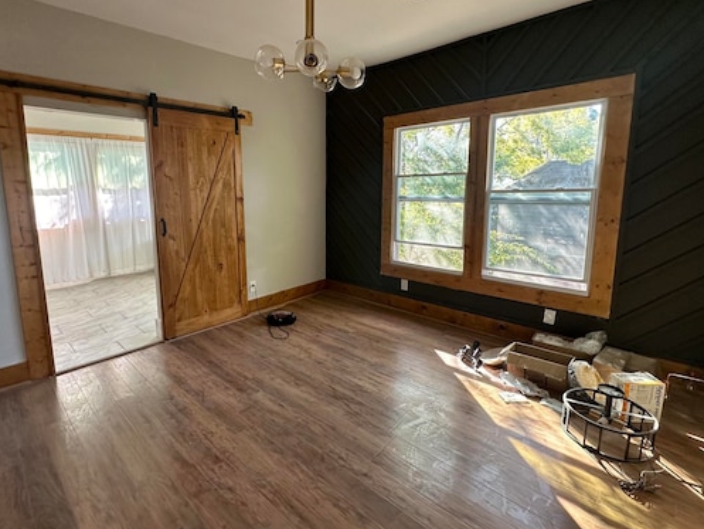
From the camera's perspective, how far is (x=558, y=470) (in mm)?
2025

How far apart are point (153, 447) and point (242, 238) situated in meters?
2.35

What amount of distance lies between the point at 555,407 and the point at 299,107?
3.94 metres

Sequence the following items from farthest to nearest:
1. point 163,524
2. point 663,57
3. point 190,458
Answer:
point 663,57 → point 190,458 → point 163,524

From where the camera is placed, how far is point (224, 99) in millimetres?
3546

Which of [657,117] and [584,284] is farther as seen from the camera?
[584,284]

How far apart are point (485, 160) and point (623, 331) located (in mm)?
1818

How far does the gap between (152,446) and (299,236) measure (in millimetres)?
2998

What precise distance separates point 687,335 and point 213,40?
15.0ft

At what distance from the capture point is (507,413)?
250 cm

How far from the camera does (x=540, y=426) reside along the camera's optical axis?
2379mm

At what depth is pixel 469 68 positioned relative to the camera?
3.48 m

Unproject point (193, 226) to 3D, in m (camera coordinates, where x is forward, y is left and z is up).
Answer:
(3.49, 1.61, 0.39)

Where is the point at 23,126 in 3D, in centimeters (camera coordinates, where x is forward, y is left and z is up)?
(240, 242, 101)

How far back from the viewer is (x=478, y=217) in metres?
3.65

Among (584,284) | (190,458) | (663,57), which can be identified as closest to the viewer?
(190,458)

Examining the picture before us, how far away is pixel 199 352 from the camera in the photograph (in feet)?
10.6

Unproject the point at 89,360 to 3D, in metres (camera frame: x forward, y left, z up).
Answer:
(2.99, 2.27, -0.82)

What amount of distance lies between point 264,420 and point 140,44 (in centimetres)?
322

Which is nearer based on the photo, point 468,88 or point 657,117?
point 657,117

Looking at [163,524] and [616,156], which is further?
[616,156]

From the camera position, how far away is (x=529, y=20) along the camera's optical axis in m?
3.10

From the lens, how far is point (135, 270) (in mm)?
6185
